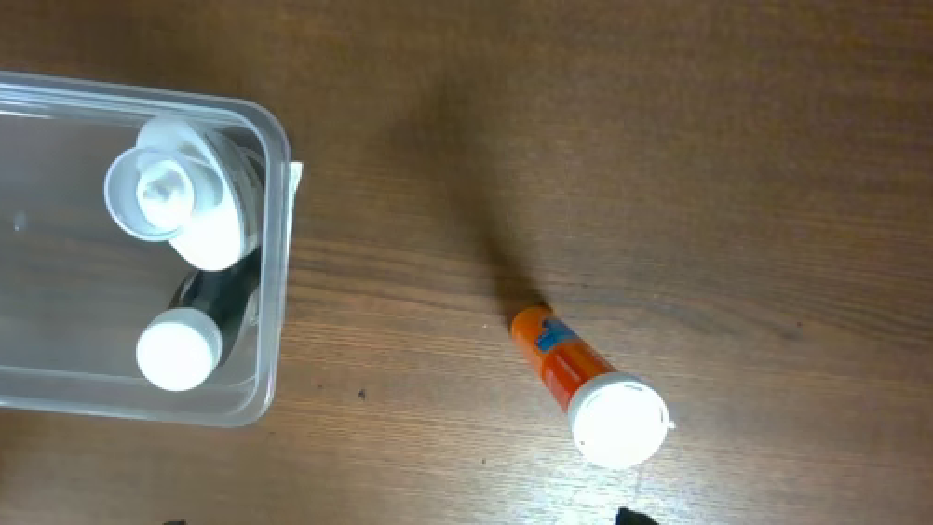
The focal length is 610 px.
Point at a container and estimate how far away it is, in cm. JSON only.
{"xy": [278, 242], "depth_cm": 24.1}
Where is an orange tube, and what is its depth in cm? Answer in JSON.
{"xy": [581, 375], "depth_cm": 24.0}
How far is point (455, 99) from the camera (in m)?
0.316
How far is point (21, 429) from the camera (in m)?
0.369
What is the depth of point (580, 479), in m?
0.375
